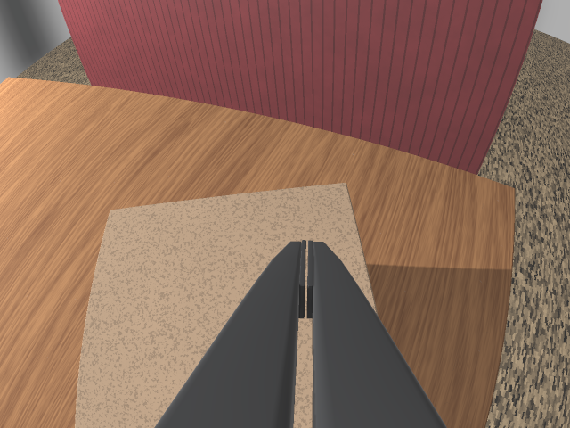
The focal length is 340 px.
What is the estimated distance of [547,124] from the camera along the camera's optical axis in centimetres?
180.0

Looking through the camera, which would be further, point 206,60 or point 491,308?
point 206,60

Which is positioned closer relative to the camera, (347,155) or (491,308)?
(491,308)

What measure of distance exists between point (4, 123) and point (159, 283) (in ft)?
2.091

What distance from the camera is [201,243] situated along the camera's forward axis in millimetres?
183

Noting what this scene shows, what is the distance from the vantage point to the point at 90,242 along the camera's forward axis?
31.3cm

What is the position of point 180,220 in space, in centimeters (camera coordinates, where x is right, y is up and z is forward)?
(-6.1, -0.4, 19.4)

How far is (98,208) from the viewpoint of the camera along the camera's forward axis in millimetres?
340

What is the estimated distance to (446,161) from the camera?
2.035ft

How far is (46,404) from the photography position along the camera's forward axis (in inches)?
8.35

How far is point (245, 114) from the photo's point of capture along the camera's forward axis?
41.5cm

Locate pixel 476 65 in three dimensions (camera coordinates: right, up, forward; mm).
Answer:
(302, 238, 447)

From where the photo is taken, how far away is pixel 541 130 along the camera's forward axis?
5.774 ft

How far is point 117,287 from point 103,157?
28.7 cm

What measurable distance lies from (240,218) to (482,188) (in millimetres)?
264

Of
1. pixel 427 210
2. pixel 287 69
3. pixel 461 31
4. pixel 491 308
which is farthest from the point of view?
pixel 287 69

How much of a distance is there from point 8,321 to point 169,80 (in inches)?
27.74

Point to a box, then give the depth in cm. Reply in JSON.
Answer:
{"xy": [193, 292], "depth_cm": 16.6}
